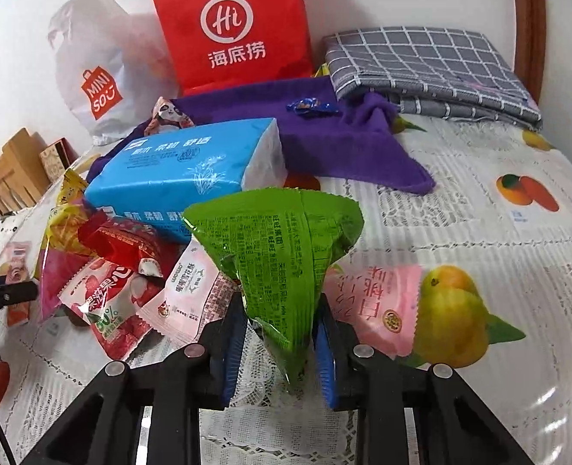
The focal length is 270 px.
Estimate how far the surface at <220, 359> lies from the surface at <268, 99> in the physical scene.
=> 37.8 cm
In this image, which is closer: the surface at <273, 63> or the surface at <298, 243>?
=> the surface at <298, 243>
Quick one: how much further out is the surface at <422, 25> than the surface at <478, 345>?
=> 23.1 cm
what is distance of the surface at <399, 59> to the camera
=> 31.2 cm
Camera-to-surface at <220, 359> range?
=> 7.3 cm
